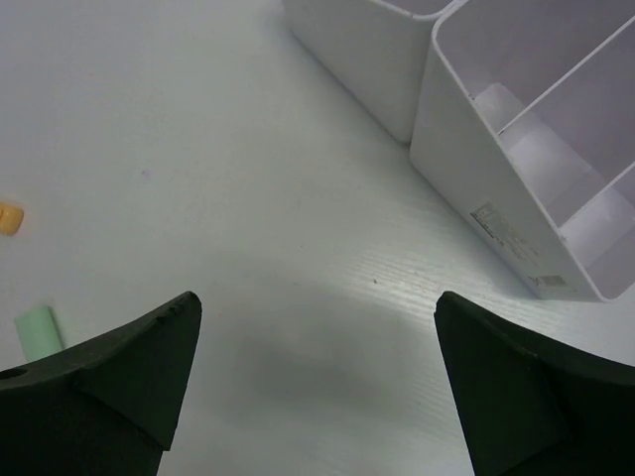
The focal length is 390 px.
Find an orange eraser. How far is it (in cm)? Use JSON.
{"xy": [12, 215], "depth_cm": 30.9}
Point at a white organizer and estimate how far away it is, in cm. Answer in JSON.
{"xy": [523, 139], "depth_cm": 27.4}
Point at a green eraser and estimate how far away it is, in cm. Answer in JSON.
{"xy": [38, 334], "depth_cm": 28.6}
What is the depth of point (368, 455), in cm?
25.4
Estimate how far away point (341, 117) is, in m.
0.297
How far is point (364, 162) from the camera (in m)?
0.288
